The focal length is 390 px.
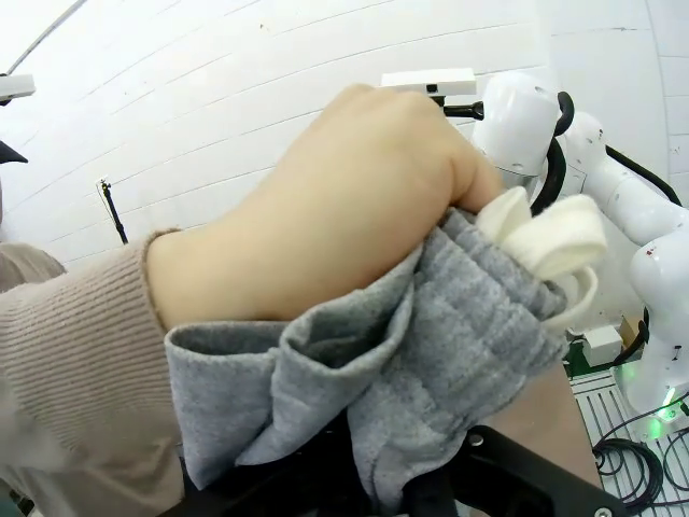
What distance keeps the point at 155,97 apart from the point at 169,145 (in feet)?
0.88

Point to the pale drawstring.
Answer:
[554,241]

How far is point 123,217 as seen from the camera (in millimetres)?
1977

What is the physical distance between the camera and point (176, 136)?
5.742 feet

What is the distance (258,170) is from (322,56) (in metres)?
0.60

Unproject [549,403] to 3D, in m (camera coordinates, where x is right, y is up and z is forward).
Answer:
(0.368, -0.249, 0.593)

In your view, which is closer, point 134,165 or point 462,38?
point 462,38

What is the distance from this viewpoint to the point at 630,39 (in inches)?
47.21

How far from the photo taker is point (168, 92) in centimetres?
166.7

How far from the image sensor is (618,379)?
2.364 ft

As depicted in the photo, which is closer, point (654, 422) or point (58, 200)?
point (654, 422)

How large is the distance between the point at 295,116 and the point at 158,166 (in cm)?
77.9

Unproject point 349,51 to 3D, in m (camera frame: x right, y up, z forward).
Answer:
(0.029, 0.911, 1.504)

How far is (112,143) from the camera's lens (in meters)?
1.81

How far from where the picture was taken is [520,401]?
2.037ft

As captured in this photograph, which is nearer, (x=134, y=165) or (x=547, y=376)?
(x=547, y=376)

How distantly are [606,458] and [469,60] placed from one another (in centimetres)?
152.1

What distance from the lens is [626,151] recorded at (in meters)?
1.41
